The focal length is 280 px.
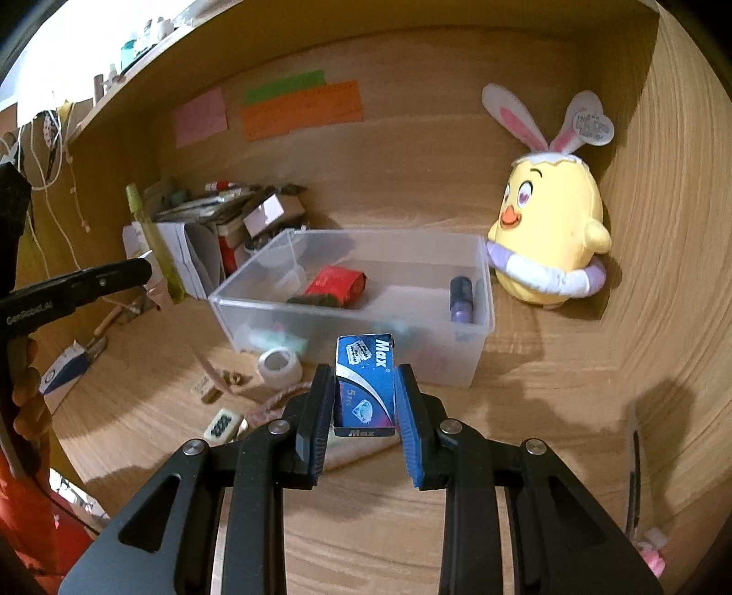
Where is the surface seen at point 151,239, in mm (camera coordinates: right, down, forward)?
(-330, -102, 349)

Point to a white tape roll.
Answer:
(279,366)

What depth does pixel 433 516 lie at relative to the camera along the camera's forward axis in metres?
0.145

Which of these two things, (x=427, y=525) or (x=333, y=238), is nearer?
(x=427, y=525)

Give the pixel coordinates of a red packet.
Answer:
(336, 286)

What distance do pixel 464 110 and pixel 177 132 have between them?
1.728 ft

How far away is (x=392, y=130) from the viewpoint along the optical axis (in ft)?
1.124

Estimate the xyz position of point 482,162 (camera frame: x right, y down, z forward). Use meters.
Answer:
(0.170, -0.198, 0.333)

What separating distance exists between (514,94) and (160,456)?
0.582 m

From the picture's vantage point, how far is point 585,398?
0.614 ft

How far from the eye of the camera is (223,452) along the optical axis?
2.74 inches

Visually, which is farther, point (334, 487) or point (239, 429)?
point (239, 429)

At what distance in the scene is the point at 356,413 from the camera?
11.3 centimetres

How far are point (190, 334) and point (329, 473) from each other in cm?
28.0

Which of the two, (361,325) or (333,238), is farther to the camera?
(333,238)

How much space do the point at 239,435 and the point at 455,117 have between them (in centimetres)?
44.3

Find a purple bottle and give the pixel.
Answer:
[460,298]

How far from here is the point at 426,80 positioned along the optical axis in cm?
28.4

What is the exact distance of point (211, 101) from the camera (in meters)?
0.356

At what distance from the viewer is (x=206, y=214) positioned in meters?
0.341
